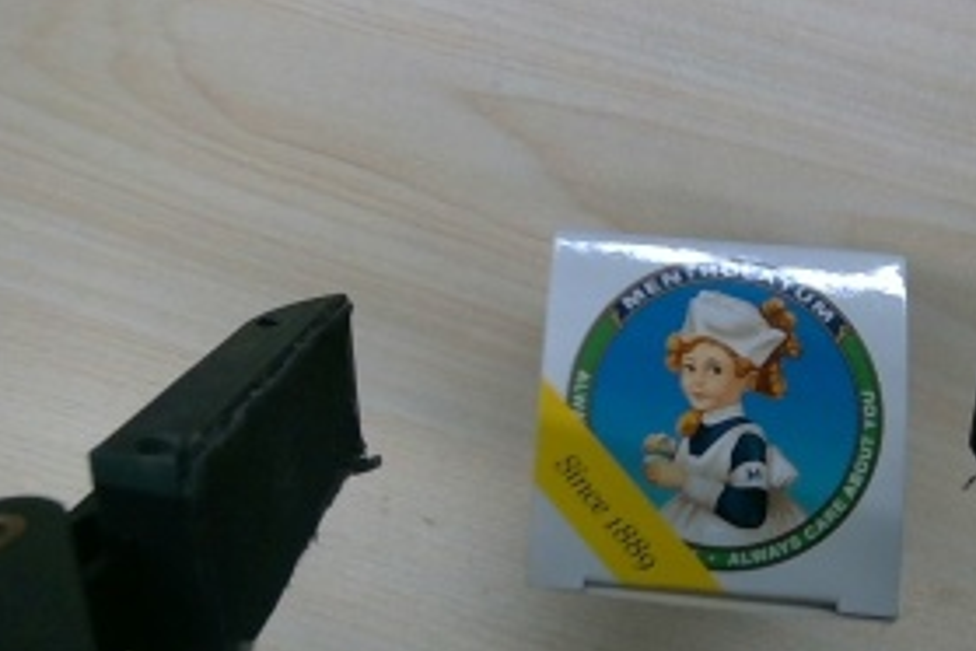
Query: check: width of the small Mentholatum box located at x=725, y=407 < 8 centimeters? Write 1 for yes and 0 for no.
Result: 1
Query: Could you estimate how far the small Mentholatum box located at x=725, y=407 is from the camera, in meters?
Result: Roughly 0.094 meters
